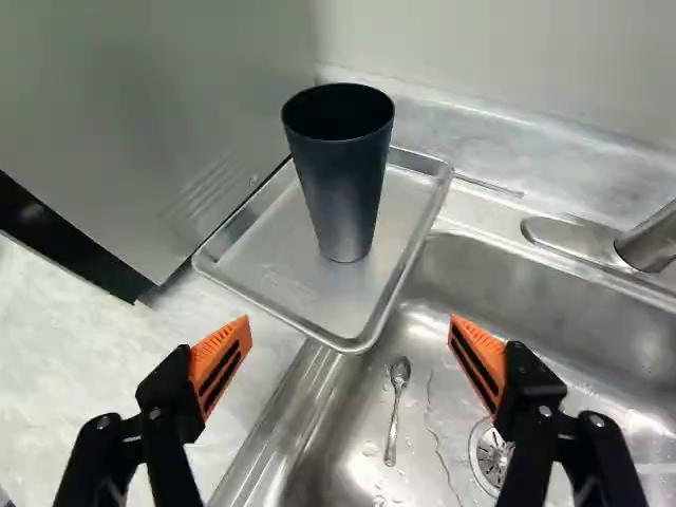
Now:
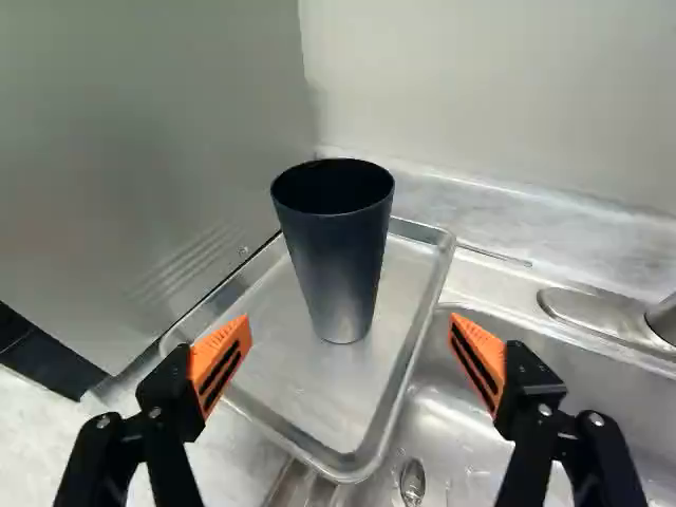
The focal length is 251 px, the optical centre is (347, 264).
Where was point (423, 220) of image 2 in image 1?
[423, 149]
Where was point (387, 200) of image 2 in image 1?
[387, 127]
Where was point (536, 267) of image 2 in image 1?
[526, 198]
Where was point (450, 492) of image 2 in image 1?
[430, 382]
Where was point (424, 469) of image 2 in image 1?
[410, 362]
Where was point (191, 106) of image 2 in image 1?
[195, 27]
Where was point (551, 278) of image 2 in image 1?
[538, 208]
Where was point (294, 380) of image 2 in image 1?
[305, 290]
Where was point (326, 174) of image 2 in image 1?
[330, 101]
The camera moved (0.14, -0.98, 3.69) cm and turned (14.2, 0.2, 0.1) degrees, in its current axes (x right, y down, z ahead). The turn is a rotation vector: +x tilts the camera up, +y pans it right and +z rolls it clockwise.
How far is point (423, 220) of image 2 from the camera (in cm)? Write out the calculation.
Match in image 1: (423, 149)
Lens distortion: small
Corrected for the turn = (423, 149) rotated by (-14.2, -0.2, -0.1) degrees = (416, 218)
Disparity in x = 416 − 423 = -7 px, too small to triangulate
Estimated depth ≈ 40.0 cm
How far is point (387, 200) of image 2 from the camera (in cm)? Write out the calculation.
Match in image 1: (387, 127)
Lens distortion: small
Corrected for the turn = (387, 127) rotated by (-14.2, -0.2, -0.1) degrees = (382, 199)
Disparity in x = 382 − 387 = -5 px, too small to triangulate
Estimated depth ≈ 16.1 cm
